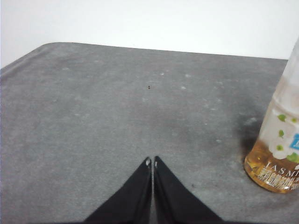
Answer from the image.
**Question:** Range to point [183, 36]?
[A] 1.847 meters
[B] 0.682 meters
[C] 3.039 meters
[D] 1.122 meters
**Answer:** B

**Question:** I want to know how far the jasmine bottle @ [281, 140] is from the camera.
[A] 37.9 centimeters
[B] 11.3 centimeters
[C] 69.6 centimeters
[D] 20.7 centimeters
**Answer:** D

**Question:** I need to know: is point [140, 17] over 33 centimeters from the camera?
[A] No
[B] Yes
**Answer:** B

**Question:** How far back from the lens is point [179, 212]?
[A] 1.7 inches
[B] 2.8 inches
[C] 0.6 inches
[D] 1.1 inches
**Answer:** B

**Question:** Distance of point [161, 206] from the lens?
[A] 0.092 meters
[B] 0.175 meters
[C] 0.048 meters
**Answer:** A

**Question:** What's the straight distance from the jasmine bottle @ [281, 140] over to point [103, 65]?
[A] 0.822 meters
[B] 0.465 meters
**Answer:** B

